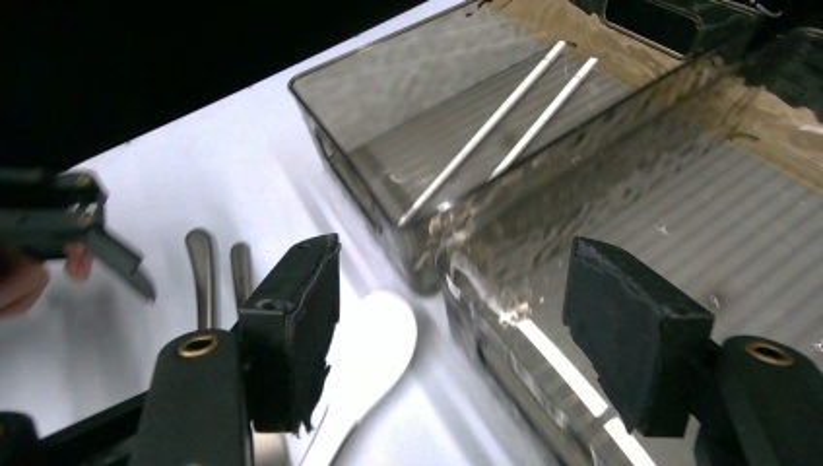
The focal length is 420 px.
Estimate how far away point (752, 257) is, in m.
0.240
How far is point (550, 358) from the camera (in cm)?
22.4
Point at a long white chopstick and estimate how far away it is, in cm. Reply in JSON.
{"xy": [519, 92], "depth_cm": 35.6}
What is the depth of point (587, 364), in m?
0.219
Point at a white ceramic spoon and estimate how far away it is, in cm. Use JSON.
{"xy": [375, 334], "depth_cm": 24.0}
